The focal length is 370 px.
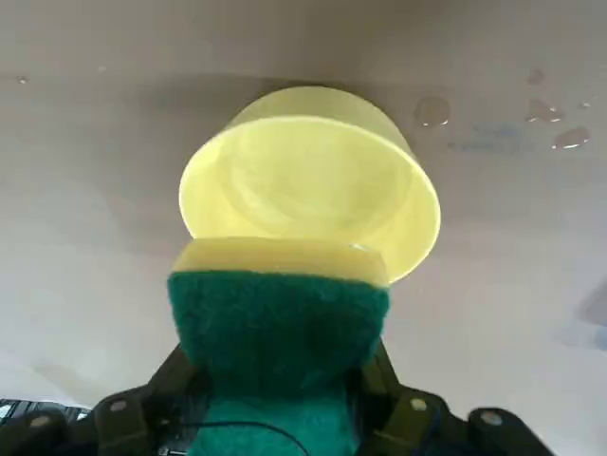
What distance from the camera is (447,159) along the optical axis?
0.615 feet

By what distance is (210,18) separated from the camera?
0.15 m

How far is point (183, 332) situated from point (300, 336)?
0.04 meters

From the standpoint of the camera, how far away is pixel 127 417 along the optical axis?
0.295 ft

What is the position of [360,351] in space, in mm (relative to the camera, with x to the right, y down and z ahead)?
(17, 37, 113)

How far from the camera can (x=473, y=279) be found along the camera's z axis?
26.3 centimetres

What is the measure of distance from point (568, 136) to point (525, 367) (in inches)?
11.17

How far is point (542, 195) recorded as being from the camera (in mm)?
199

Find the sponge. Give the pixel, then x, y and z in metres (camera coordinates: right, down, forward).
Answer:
[276,318], at (-0.009, 0.025, 0.107)

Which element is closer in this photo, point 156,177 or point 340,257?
point 340,257

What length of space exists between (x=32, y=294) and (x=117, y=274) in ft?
0.39

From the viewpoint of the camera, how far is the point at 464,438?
0.307ft

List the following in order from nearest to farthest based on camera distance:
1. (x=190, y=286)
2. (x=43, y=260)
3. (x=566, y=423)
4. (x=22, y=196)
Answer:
(x=190, y=286)
(x=22, y=196)
(x=43, y=260)
(x=566, y=423)

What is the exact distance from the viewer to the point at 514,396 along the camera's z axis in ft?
1.41

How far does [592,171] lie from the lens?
0.603ft

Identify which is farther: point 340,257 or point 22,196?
point 22,196

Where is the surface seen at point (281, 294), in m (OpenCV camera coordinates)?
(-0.007, 0.017, 0.104)

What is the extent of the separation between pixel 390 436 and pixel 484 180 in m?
0.15
